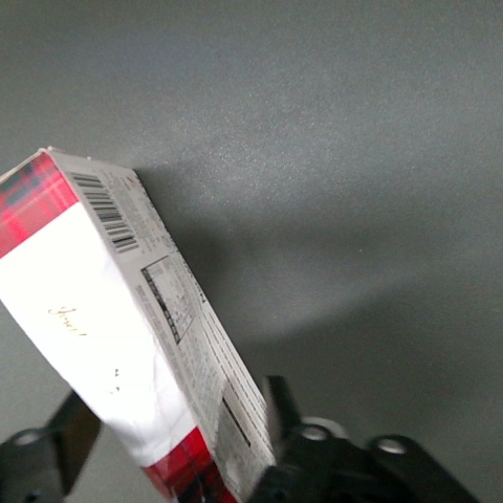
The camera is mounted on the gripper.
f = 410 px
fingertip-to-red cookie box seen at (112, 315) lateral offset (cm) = left by 1.4
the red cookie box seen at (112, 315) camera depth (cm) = 11.1
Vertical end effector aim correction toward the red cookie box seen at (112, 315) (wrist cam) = up
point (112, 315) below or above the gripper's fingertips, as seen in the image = above
